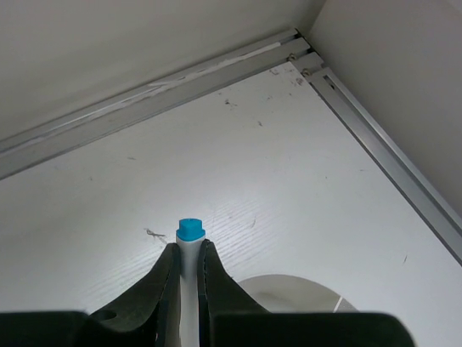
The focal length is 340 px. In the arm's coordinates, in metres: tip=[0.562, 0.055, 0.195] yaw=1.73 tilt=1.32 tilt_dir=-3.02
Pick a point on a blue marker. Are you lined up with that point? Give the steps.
Blue marker: at (190, 233)
Spot straight below the gripper: (192, 250)
Error right in the picture ≈ -0.002 m
Error up in the picture ≈ -0.001 m
Picture right, in the arm's axes = (cos(yaw), sin(yaw)) = (cos(1.73), sin(1.73)) = (-0.159, 0.987)
Picture up, in the arm's axes = (-sin(yaw), cos(yaw)) = (-0.987, -0.159)
Move = error right × picture right + error up × picture up = -0.002 × (-0.159, 0.987) + (-0.001) × (-0.987, -0.159) = (0.001, -0.002) m
Target = tip + move = (0.562, 0.055) + (0.001, -0.002) = (0.563, 0.053) m
Distance to move = √(0.001² + (-0.002)²) = 0.002 m
Lined up (within 0.02 m)? 0.002 < 0.02, so yes
